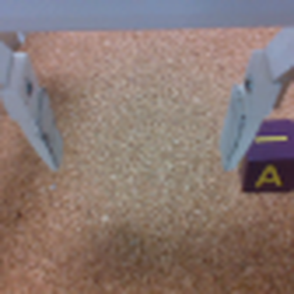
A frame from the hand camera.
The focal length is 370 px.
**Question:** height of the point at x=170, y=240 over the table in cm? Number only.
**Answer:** 0

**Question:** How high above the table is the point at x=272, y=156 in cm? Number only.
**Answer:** 3

